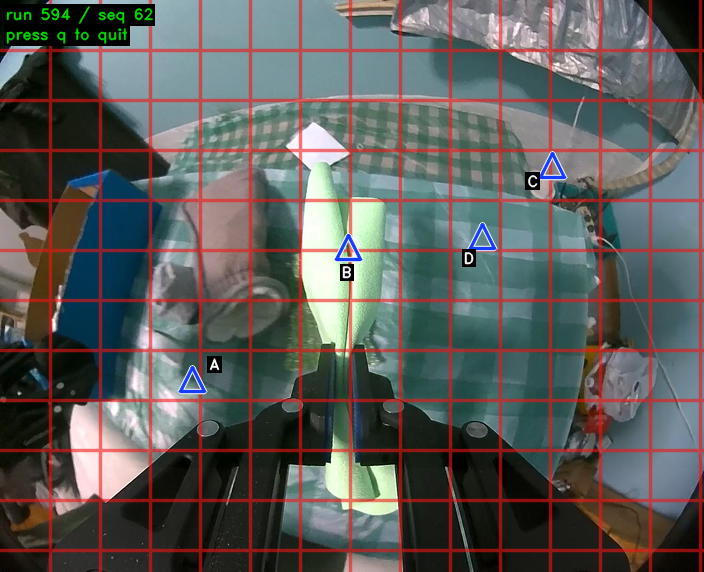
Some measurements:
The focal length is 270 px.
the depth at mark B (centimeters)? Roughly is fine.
Around 13 centimetres
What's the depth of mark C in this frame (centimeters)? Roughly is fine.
Around 69 centimetres
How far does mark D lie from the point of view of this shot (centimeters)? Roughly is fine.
Around 23 centimetres
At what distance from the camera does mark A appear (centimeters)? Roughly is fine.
Around 25 centimetres
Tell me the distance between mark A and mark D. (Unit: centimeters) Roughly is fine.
Around 33 centimetres
